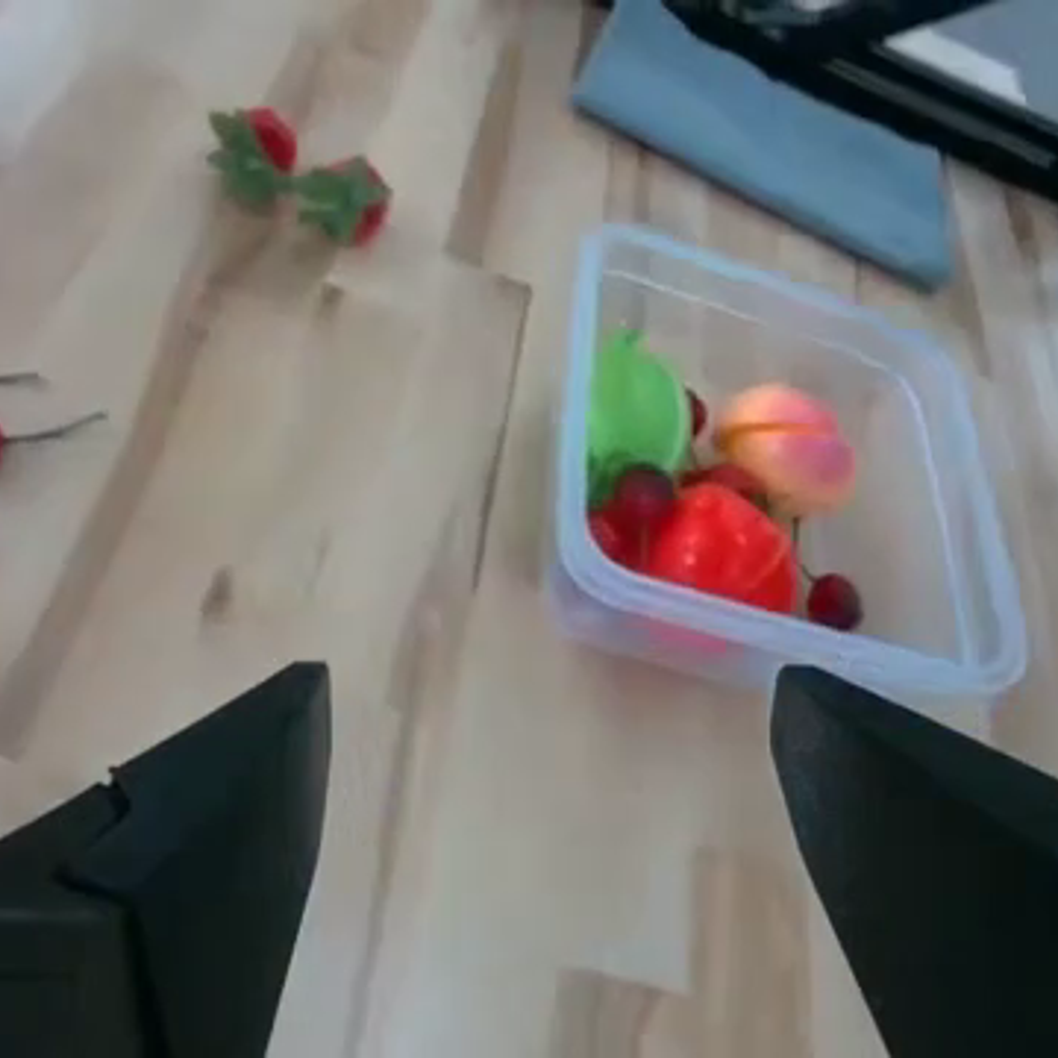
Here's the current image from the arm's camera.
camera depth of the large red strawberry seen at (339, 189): 15 inches.
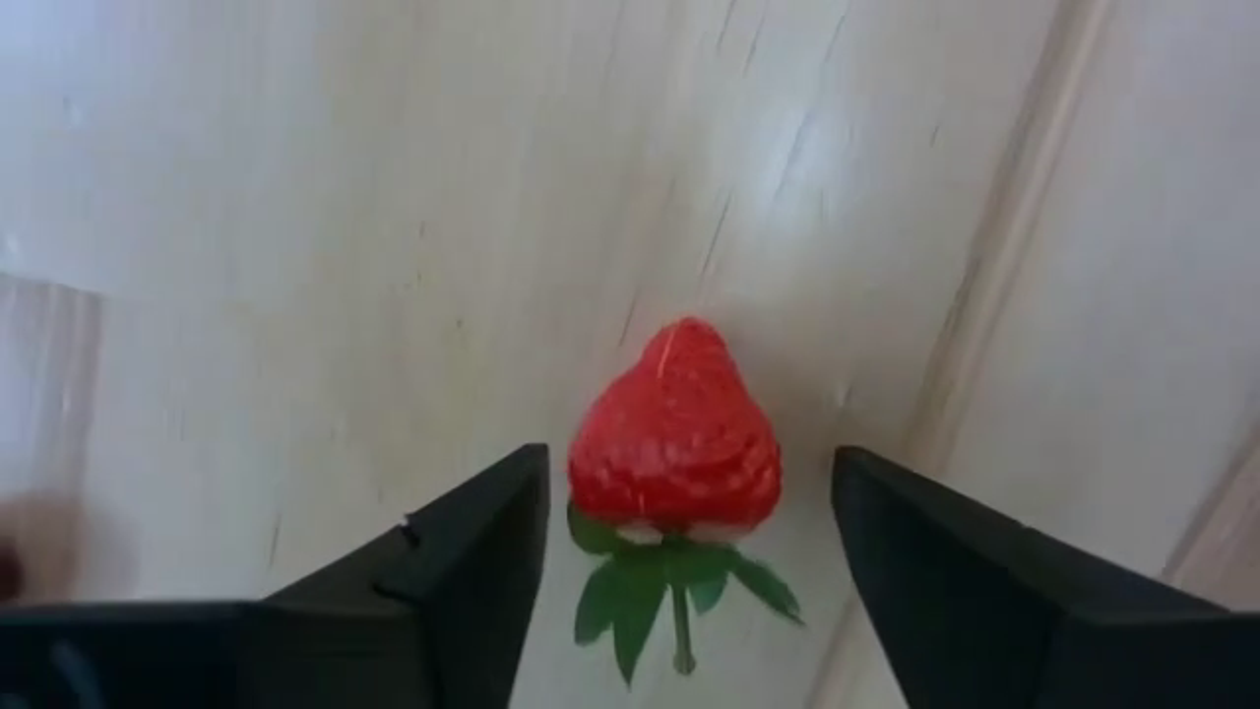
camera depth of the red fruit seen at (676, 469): 3 inches.
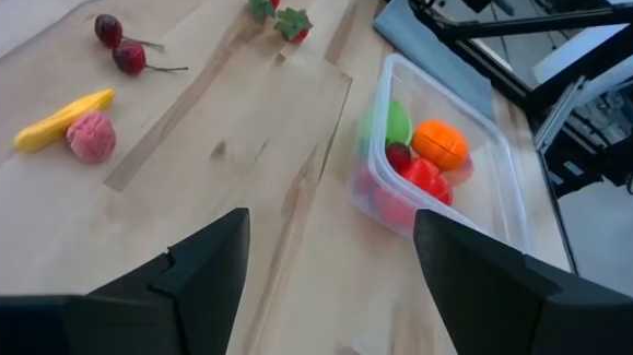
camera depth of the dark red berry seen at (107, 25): 10 inches.
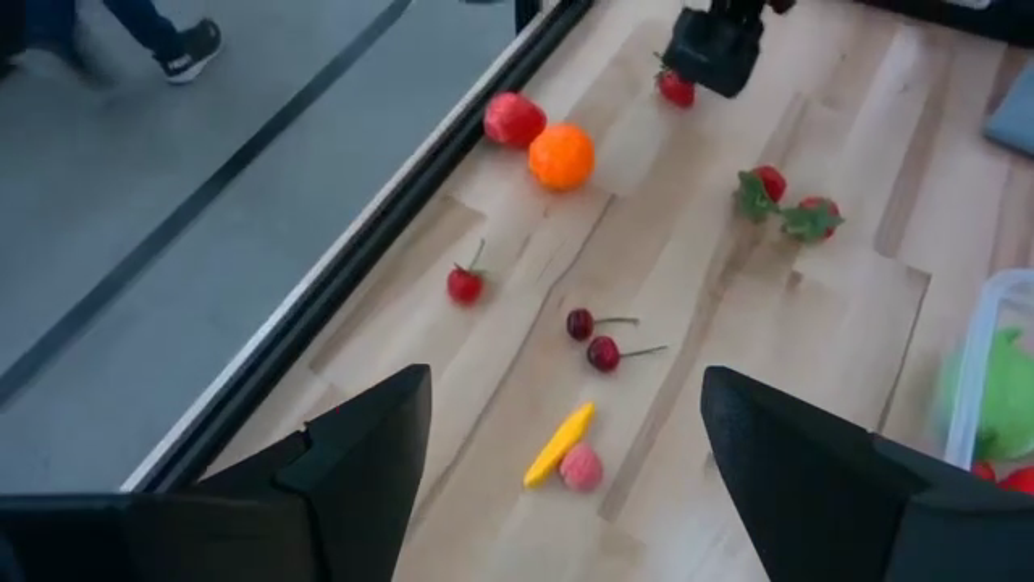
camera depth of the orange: 16 inches.
